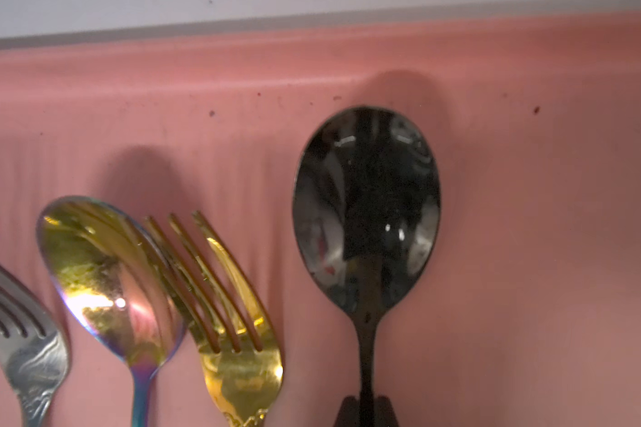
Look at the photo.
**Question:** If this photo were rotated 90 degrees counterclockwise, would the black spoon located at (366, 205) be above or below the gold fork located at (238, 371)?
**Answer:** above

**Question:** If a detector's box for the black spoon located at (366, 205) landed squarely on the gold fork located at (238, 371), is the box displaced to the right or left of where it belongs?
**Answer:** left

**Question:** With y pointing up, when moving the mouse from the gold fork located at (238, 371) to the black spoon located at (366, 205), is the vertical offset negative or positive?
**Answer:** positive

